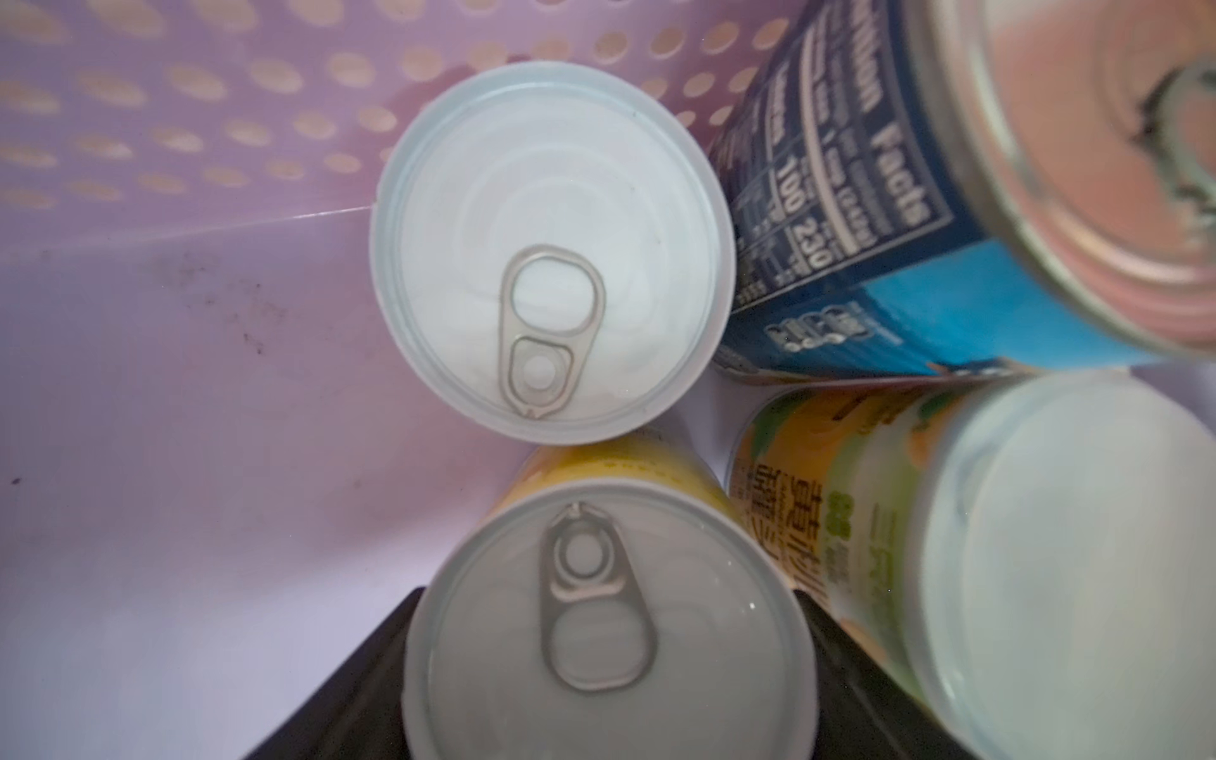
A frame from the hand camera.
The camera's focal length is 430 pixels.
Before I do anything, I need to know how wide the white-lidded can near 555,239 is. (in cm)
7
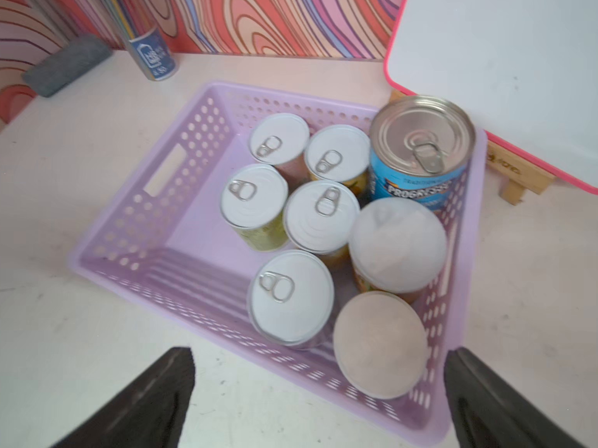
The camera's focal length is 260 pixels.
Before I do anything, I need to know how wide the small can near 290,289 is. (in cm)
8
